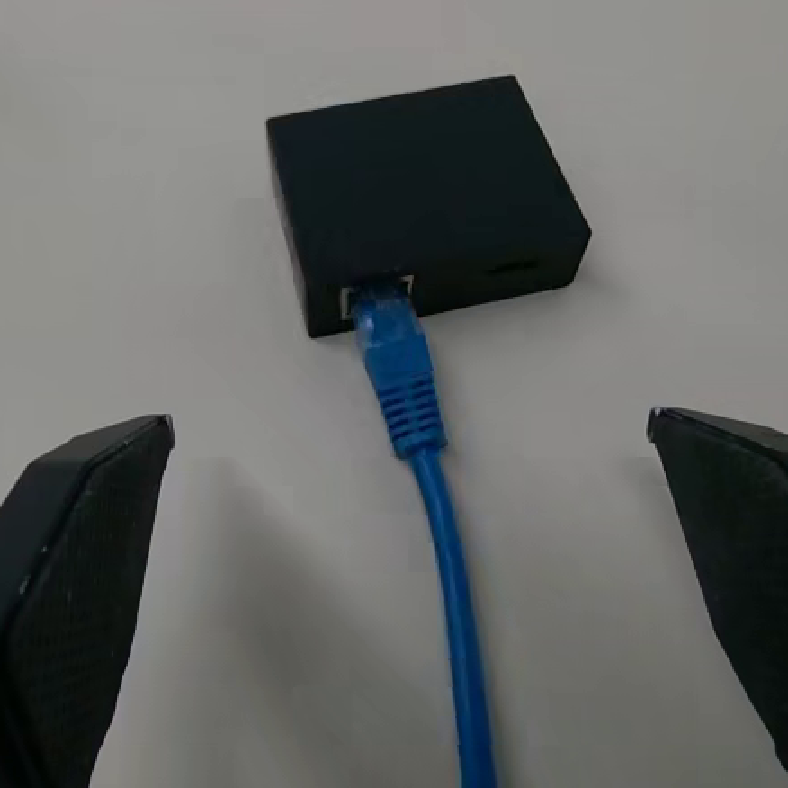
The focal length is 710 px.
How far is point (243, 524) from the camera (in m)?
0.115
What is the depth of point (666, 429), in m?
0.098
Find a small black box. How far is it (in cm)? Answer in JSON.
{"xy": [461, 162], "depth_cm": 13.1}
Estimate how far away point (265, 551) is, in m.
0.112
